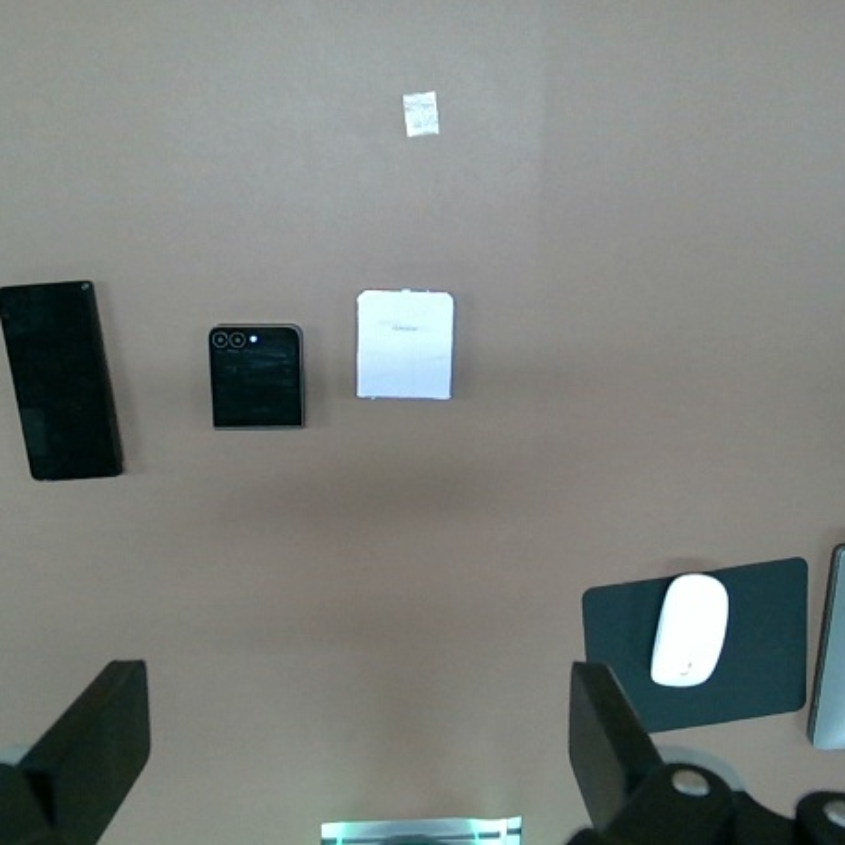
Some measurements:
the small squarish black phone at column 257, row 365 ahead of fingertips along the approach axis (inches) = 16.0
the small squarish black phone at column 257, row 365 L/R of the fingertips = left
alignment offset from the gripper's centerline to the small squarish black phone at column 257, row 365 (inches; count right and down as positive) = (-4.2, -2.4)
